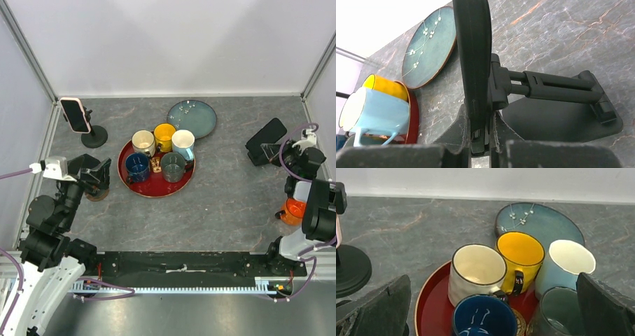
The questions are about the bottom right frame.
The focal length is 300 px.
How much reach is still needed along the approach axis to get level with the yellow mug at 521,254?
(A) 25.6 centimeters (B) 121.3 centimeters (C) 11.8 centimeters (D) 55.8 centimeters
A
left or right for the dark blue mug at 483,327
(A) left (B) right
A
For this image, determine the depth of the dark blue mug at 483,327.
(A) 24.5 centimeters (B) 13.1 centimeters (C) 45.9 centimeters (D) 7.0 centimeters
C
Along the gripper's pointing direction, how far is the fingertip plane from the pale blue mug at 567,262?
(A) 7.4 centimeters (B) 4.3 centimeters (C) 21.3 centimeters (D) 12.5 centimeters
C
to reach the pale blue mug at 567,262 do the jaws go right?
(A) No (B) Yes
B
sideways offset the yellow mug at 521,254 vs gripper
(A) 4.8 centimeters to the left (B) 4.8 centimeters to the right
B
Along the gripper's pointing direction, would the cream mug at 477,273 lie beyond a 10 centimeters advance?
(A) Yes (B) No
A
